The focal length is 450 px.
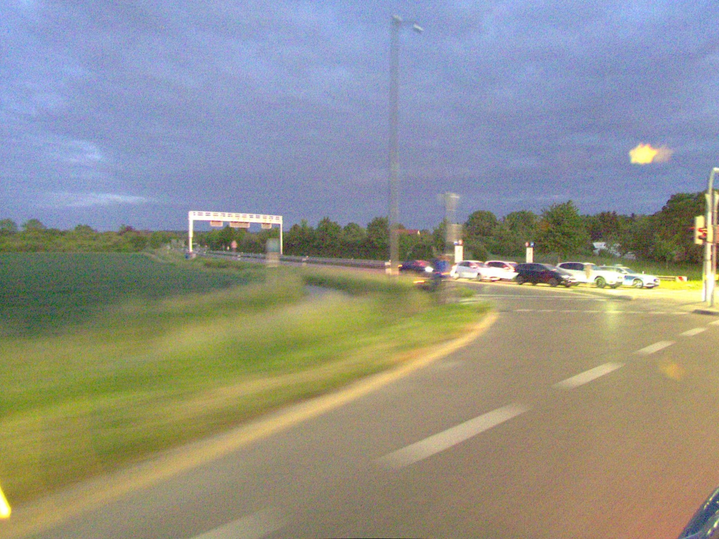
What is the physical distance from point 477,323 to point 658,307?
891 cm

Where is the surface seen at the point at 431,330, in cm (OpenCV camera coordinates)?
(132, 107, 810)

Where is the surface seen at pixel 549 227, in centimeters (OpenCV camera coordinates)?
(2629, -565, 6049)

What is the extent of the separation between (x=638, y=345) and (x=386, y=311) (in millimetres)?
5582

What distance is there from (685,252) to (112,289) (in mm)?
66735

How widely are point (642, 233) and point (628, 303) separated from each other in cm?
5175

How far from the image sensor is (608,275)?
92.9 feet

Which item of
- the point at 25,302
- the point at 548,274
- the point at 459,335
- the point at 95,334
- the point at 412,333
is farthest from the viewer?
the point at 548,274

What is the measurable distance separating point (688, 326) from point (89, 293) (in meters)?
22.0

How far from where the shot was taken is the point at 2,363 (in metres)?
8.53

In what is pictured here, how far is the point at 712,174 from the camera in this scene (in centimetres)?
1803

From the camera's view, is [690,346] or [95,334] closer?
[690,346]

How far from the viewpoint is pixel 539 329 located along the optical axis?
976 centimetres

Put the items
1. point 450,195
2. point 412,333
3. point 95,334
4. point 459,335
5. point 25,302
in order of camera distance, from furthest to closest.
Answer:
1. point 25,302
2. point 450,195
3. point 95,334
4. point 459,335
5. point 412,333

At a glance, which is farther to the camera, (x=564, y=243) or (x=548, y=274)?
(x=564, y=243)

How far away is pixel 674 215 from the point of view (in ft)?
183

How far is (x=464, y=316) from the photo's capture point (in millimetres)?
9627

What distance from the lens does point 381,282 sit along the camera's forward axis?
67.0 feet

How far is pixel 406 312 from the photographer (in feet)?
38.5

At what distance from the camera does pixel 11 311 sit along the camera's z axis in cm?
1577

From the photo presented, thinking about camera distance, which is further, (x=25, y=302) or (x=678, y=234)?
(x=678, y=234)

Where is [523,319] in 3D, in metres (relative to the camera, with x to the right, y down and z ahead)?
(4.28, 1.26, 11.50)

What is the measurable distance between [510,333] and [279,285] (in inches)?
486
